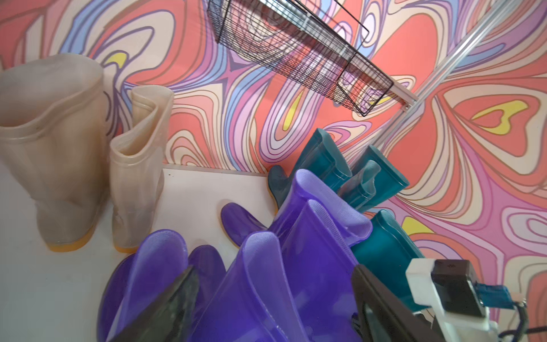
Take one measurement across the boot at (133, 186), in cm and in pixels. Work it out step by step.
Real size ≈ 27.9 cm
Edge pixels: (126, 252), (146, 85)
Size in the image = √((146 − 126)² + (252 − 85)²) = 168 px
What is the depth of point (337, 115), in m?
0.693
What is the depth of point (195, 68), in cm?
43.6
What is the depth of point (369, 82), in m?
0.636
